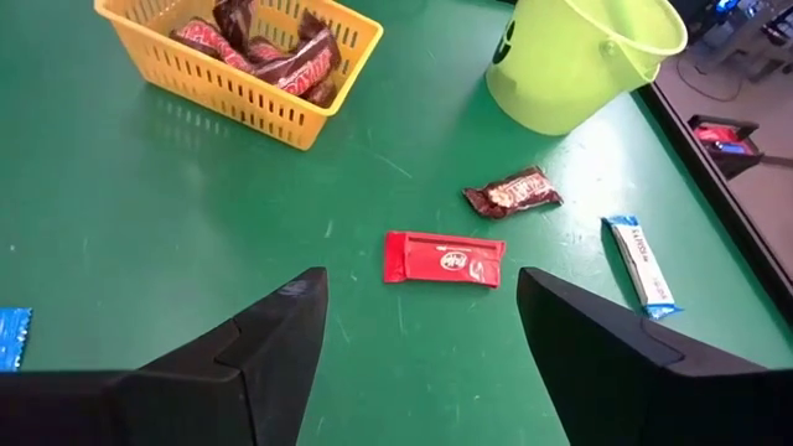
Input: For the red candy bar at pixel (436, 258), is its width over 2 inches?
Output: No.
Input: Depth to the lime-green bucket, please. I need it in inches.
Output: ~12.0 inches.
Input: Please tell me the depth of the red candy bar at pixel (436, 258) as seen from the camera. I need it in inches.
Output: ~10.7 inches.
